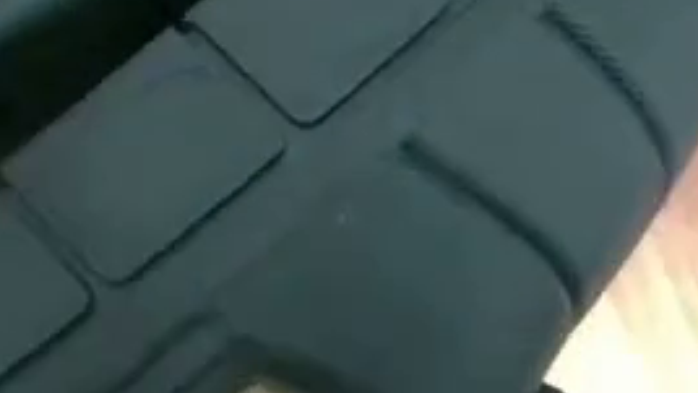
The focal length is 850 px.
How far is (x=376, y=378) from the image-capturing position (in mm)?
87

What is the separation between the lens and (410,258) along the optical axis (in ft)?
0.29

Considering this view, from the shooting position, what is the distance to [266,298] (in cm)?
8.7

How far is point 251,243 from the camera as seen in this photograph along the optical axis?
0.287ft

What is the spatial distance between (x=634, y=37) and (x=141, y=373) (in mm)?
64

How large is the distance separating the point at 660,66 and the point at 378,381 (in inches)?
1.90

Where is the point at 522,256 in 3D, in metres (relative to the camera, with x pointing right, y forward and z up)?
(0.019, 0.092, -0.007)

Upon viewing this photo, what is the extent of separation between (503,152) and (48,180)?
0.05m

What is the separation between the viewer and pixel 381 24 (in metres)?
0.09

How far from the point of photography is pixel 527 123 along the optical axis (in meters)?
0.09

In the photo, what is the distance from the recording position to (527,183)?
93mm

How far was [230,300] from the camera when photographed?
0.09 metres

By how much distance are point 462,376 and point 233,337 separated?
2.4cm

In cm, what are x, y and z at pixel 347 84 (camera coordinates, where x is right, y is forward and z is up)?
(0.0, 9.2, 1.2)

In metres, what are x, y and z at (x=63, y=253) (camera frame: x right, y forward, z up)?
(-0.028, 0.086, -0.006)

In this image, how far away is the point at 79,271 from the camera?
86mm
